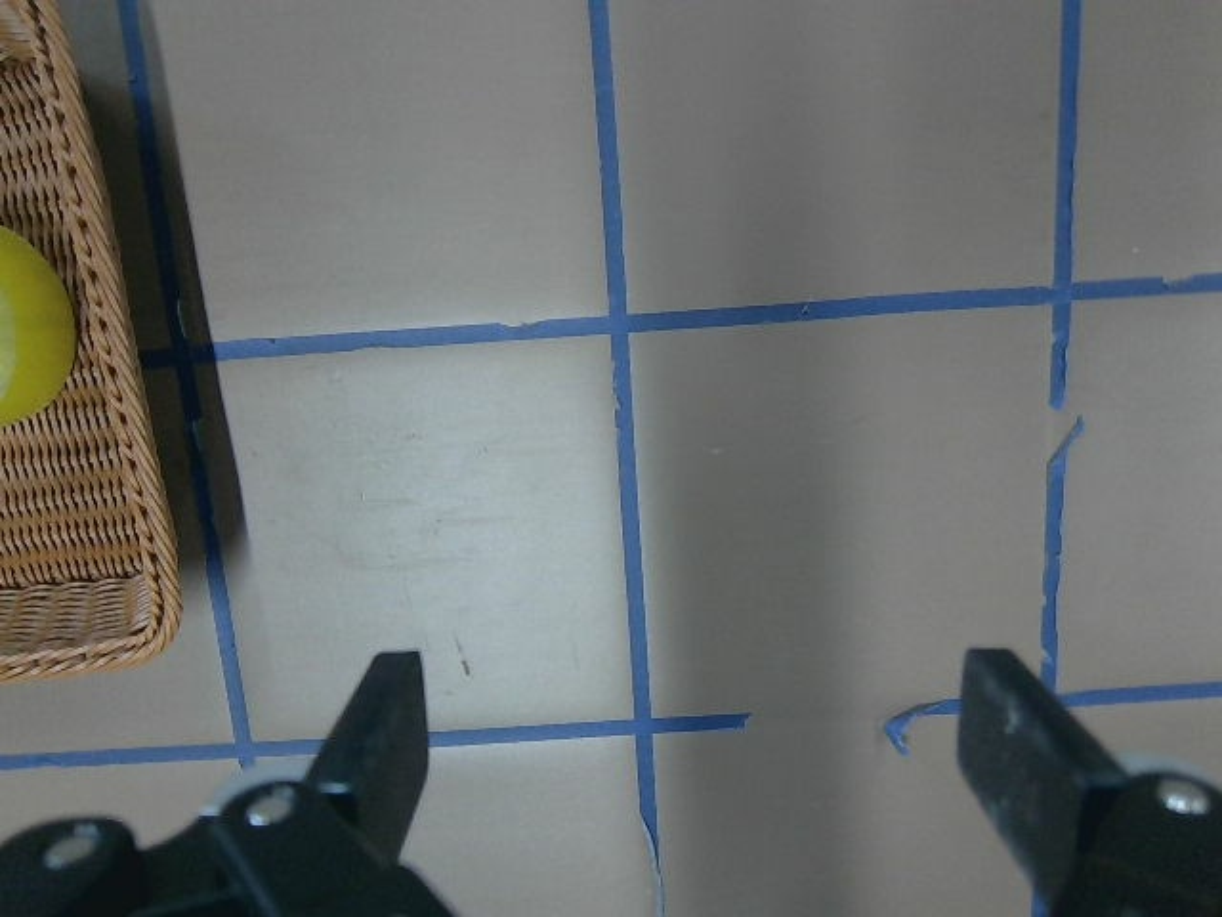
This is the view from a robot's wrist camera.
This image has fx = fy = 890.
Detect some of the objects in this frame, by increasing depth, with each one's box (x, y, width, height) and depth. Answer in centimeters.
1. yellow ball: [0, 227, 76, 197]; 43.4 cm
2. wicker basket: [0, 0, 181, 680]; 49.3 cm

